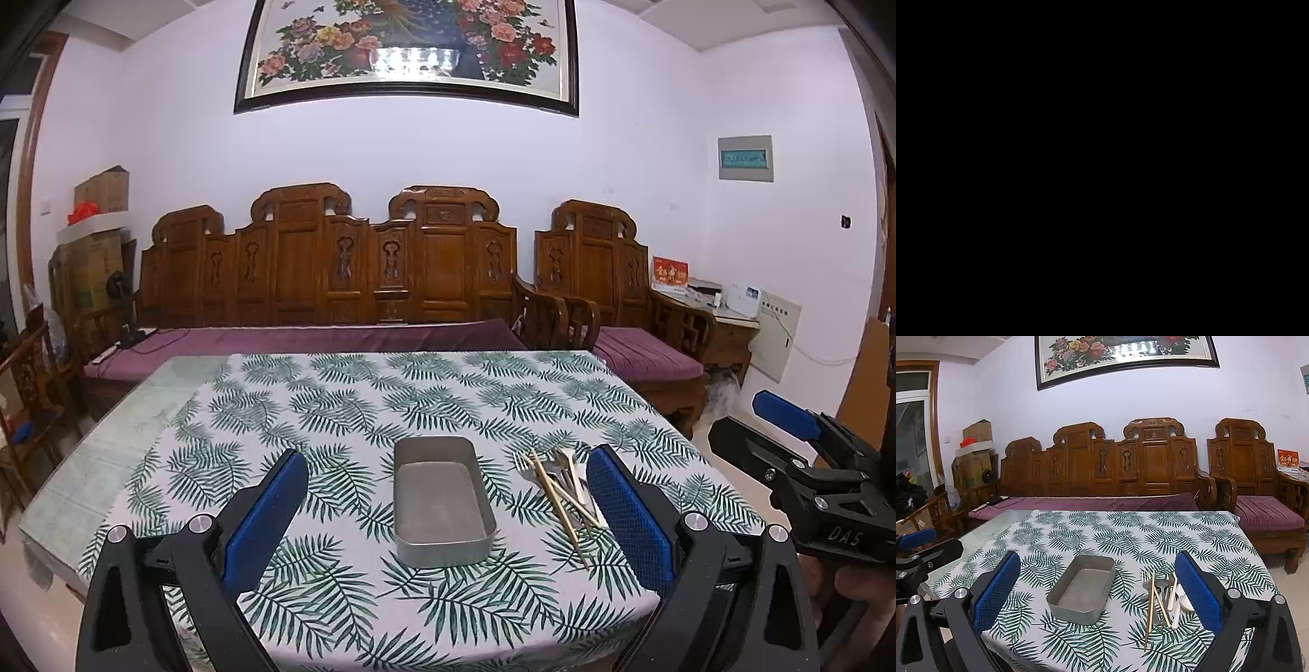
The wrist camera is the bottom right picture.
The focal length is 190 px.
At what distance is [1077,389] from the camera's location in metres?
1.577

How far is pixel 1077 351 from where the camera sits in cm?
142.3

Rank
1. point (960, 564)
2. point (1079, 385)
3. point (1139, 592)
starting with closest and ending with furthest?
point (1139, 592) < point (960, 564) < point (1079, 385)

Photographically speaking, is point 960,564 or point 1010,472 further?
point 1010,472

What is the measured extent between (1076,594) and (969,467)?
2.049 meters

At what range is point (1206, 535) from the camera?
0.652 metres

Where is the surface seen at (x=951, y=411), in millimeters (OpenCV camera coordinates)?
(-2001, -1228, 1680)

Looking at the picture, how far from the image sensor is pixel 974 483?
1.779 metres

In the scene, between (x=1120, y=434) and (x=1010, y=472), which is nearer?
(x=1120, y=434)

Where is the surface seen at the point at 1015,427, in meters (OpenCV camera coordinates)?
(-1.018, -0.897, 1.922)

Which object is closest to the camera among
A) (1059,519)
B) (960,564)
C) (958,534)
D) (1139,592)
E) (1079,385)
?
(1139,592)

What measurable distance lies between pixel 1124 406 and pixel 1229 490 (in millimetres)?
1132

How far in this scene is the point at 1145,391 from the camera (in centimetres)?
141.1

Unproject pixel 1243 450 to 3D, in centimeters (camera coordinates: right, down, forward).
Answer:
(120.4, -44.8, 123.7)

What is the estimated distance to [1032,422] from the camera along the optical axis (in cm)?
184.0

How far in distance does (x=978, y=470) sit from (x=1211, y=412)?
2468 mm

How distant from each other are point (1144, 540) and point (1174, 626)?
389mm

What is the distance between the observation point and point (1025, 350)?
1.541 meters

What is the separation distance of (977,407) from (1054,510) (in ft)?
6.712

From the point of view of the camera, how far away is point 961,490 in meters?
1.690

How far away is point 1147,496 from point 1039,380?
5.361ft

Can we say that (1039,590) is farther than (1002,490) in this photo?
No

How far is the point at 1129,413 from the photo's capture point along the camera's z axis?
1522 mm
